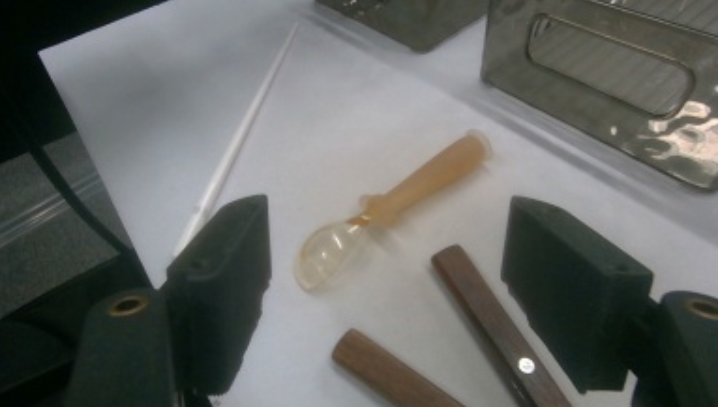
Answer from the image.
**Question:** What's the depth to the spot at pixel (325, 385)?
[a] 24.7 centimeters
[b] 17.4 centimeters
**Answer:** b

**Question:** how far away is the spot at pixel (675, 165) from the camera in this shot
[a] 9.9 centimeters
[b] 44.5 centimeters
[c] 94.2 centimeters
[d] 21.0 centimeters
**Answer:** d

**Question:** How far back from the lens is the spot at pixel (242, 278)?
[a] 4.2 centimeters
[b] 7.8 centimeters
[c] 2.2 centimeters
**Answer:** b

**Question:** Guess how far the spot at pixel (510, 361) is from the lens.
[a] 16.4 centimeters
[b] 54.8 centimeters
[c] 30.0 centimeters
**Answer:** a

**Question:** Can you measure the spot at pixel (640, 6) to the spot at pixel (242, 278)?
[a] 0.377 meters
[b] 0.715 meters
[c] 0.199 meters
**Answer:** a

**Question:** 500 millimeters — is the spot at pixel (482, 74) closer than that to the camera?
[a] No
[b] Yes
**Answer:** b

